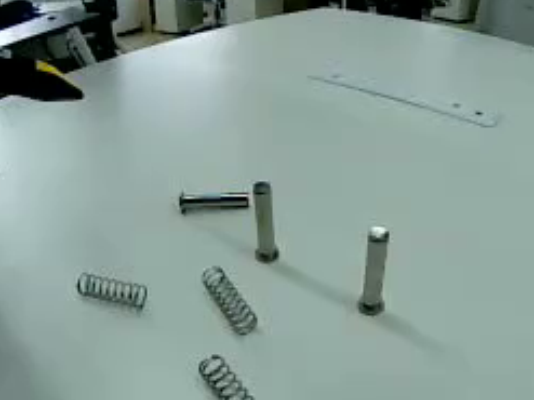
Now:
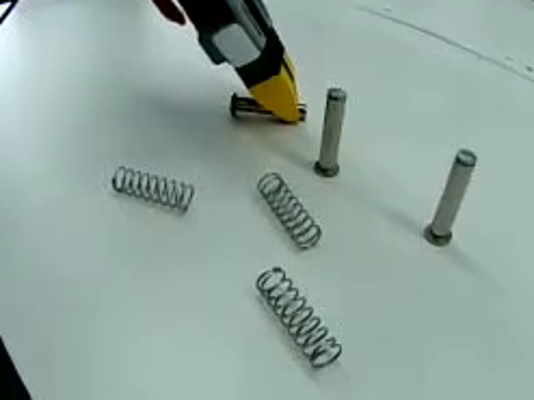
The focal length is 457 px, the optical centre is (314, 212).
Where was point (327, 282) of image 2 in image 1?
[266, 364]
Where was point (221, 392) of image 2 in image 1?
out of view
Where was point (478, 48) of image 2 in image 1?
[426, 100]
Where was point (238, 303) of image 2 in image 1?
[189, 388]
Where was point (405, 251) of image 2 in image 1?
[339, 326]
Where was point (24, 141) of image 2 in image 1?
[1, 251]
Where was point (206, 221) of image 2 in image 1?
[160, 315]
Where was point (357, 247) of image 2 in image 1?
[294, 326]
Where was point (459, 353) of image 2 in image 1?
out of view
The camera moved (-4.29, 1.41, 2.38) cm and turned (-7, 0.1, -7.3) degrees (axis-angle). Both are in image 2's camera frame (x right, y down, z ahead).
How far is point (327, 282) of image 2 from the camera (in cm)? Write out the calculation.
Match in image 1: (266, 364)
Lens distortion: too large to triangulate
Estimated depth ≈ 22.8 cm
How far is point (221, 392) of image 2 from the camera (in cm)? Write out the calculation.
Match in image 1: out of view, so can't triangulate
Estimated depth ≈ 17.5 cm
